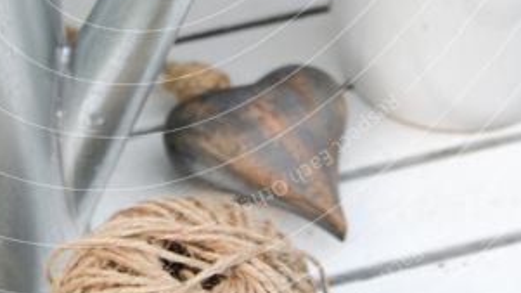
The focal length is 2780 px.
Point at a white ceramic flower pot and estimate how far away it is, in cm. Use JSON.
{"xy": [447, 6], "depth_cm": 107.0}
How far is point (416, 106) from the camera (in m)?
1.107
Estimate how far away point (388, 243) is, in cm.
105.7
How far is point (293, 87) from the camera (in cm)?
108.8
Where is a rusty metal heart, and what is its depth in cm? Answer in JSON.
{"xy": [267, 141], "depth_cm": 106.3}
